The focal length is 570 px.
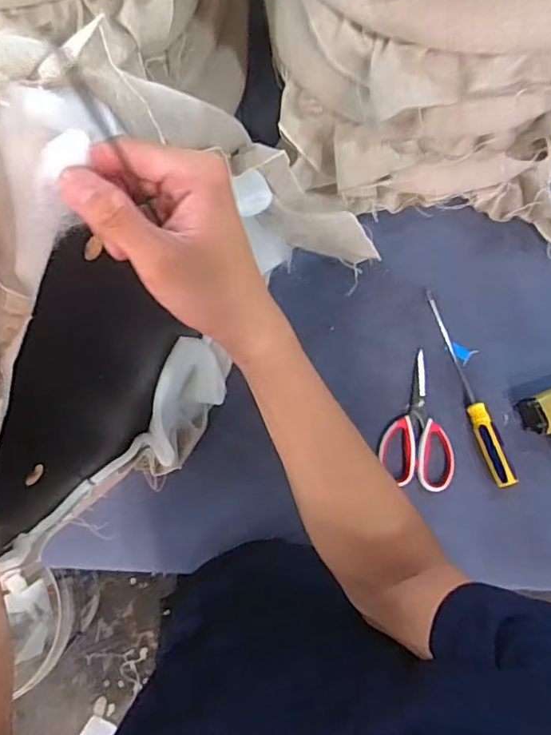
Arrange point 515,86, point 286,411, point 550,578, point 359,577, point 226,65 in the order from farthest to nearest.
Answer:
point 226,65 → point 550,578 → point 515,86 → point 359,577 → point 286,411

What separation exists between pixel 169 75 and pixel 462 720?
29.24 inches

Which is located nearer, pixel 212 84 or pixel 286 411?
pixel 286 411

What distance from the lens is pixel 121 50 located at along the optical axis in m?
0.60

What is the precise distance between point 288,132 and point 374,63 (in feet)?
0.63

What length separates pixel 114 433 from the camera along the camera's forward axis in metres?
0.66

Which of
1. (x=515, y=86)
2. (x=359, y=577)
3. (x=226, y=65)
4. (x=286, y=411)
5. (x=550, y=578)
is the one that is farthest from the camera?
(x=226, y=65)

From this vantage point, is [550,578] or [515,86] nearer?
[515,86]

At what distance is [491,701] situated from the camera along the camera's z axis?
278mm

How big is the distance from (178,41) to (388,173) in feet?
1.07

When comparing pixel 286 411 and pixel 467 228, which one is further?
pixel 467 228

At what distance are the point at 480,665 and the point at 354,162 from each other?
0.62 meters

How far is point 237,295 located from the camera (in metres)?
0.30

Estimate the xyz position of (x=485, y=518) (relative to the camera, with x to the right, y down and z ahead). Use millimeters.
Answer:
(276, 198, 751)

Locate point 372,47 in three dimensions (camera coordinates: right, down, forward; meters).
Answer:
(0.104, -0.343, 0.602)

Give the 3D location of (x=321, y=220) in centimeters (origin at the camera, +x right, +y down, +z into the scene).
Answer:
(5.1, -16.6, 63.3)

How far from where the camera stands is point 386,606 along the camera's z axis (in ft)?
1.31

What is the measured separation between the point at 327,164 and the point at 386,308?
22.1 centimetres

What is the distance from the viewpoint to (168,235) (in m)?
0.28

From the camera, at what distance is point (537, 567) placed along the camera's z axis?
73.7 centimetres

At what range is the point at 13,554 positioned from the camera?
1.682ft

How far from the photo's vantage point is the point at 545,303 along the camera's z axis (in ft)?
2.84

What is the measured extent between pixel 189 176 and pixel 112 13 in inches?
17.21
